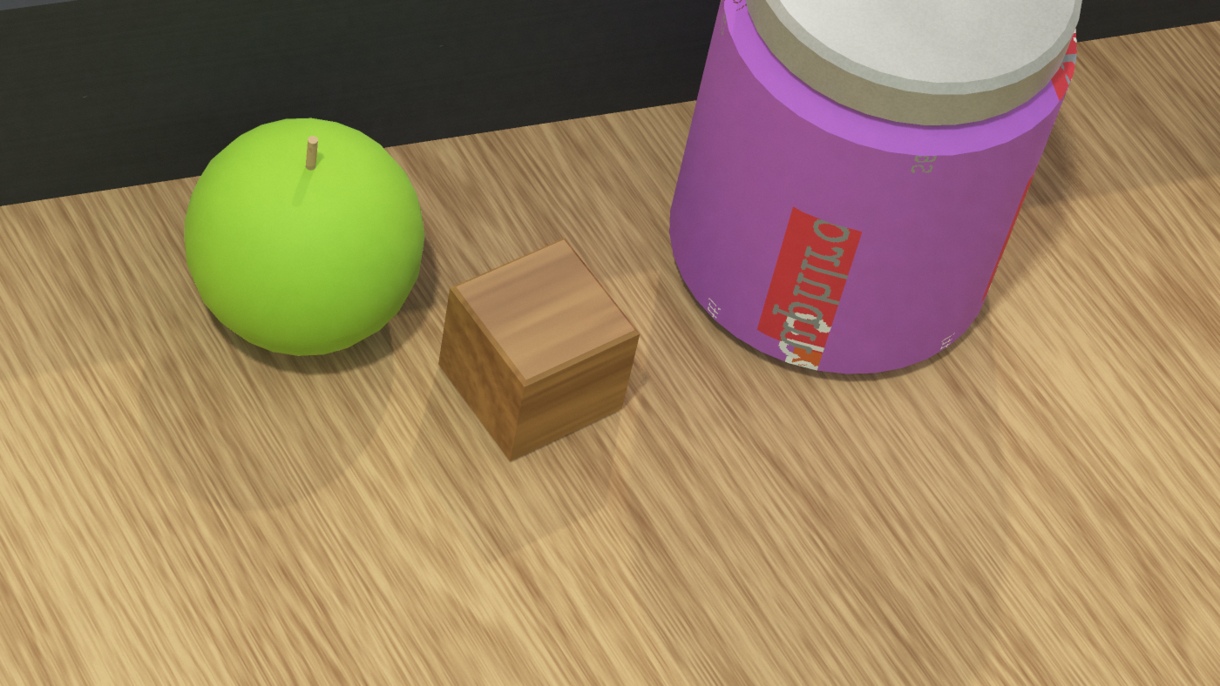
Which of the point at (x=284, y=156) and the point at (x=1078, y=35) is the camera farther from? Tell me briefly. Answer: I think the point at (x=1078, y=35).
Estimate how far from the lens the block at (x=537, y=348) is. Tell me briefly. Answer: About 0.725 m.
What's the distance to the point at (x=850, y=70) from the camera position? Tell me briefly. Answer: It's about 0.687 m away.
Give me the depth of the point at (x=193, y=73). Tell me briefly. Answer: 0.753 m from the camera.
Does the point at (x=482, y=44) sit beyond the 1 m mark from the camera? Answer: No.
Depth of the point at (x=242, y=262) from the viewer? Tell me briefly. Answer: Somewhere near 0.718 m.
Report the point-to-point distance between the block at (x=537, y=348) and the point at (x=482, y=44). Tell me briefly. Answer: Close to 0.099 m.
